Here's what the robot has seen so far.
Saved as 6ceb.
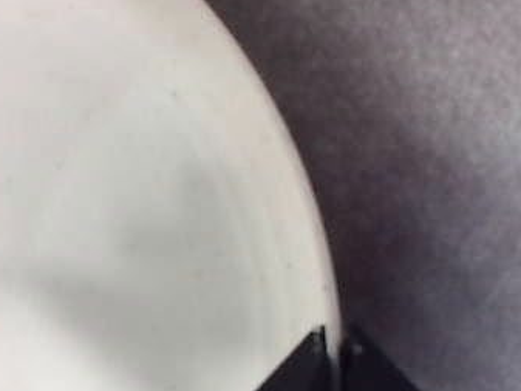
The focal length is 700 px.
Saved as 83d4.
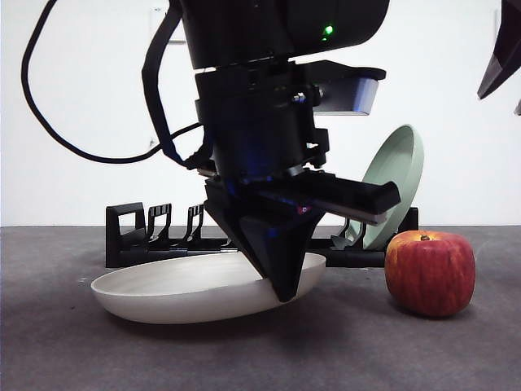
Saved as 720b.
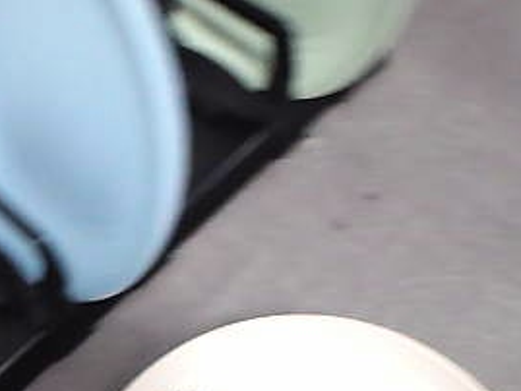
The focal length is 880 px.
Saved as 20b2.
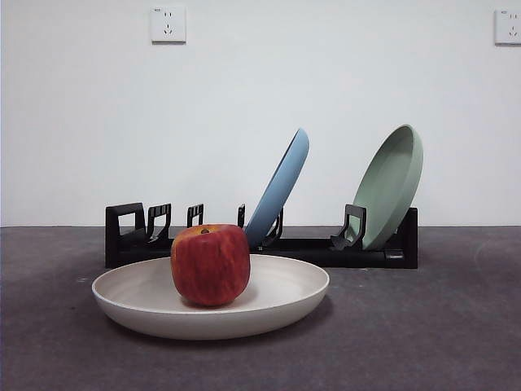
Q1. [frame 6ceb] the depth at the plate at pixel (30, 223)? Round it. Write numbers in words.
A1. seven inches

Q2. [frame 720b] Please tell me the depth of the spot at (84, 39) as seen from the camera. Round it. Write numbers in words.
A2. fifteen inches

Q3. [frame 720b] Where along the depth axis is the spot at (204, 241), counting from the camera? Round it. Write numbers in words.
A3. nineteen inches

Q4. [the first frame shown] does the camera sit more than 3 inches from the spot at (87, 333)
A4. yes

